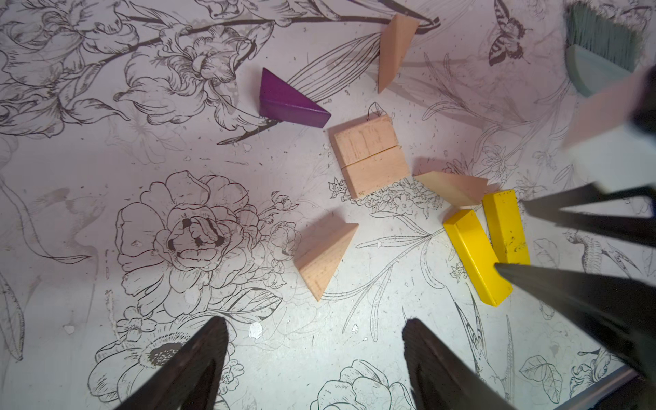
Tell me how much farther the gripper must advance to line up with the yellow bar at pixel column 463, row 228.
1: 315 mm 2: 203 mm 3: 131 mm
3
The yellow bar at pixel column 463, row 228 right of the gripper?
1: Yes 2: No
1
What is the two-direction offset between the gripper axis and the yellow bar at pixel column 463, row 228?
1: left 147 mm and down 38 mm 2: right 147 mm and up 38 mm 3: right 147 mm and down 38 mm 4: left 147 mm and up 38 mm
3
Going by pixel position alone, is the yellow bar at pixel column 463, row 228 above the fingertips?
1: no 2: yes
2
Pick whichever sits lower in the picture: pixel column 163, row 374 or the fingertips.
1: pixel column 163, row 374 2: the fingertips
1
